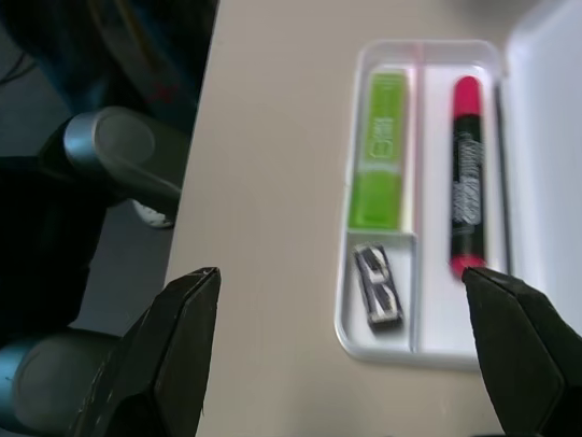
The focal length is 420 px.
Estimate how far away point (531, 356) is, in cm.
8.4
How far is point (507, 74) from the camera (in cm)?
24.6
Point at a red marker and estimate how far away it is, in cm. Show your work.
Position in the image: (467, 183)
Endpoints: (453, 177), (482, 177)
Size in pixels = 482 - 453 = 29 px
True size ≈ 1.5 cm
Depth = focal length · true size / size in pixels = 420 · 1.5 / 29 = 21.7 cm
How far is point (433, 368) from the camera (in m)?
0.201
